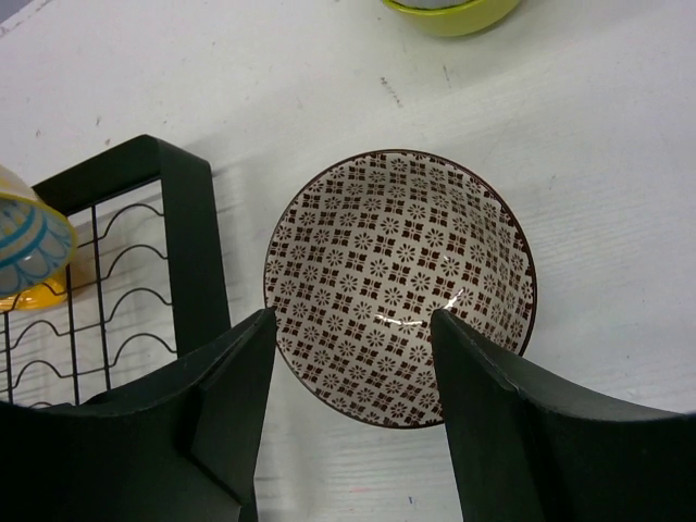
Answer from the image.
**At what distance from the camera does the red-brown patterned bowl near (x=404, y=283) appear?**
215 mm

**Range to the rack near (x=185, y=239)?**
270 mm

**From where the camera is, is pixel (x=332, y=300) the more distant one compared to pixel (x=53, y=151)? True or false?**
false

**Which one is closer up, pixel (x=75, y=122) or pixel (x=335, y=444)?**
pixel (x=335, y=444)

